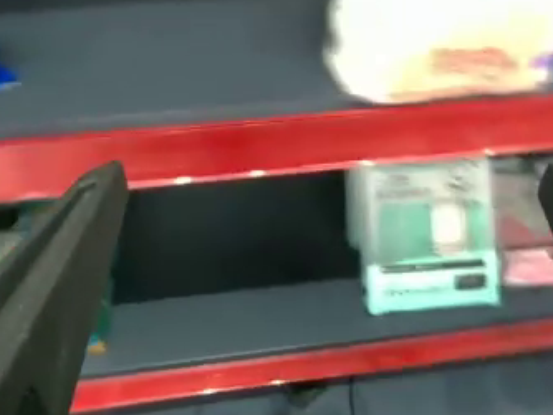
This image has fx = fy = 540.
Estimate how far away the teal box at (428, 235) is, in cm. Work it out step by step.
Actual size ≈ 18.5 cm
Edges: (351, 241), (494, 230)
Size in pixels = √((494 - 351)² + (241 - 230)²) = 143 px
Distance = focal length × actual size / size in pixels = 540 × 18.5 / 143 = 69.9 cm
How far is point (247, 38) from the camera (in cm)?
38.3
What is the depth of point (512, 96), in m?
0.360
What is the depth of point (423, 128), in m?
0.356
